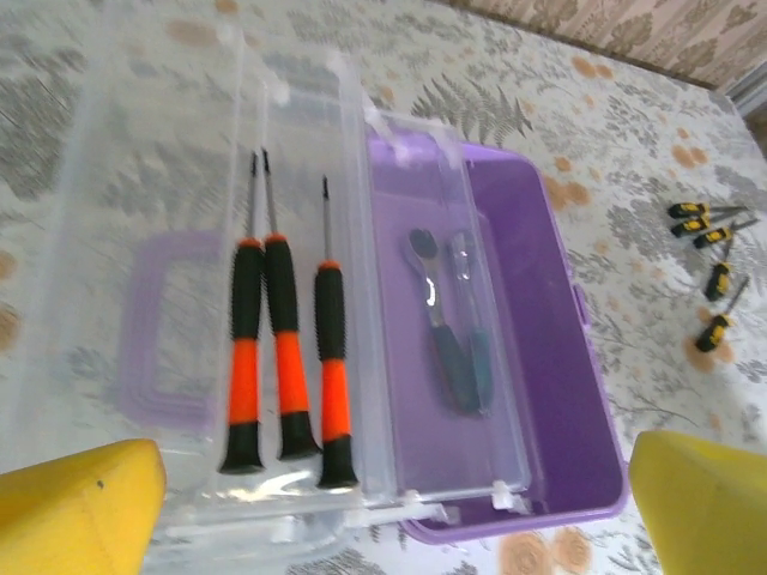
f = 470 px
Using the gripper's own axes, the move from the fingertips to the black-and-orange screwdriver seen at (241, 460) is 2 inches to the left, 2 inches down and 2 inches forward.
